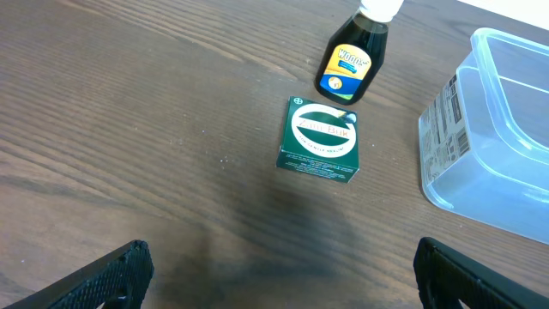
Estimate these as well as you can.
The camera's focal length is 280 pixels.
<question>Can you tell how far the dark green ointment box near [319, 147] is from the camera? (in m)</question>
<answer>About 0.224 m</answer>
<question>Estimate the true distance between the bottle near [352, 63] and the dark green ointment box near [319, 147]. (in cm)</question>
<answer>About 8.9 cm</answer>
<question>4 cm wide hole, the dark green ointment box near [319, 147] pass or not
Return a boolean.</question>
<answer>False</answer>
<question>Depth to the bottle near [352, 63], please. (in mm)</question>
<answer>About 253 mm</answer>
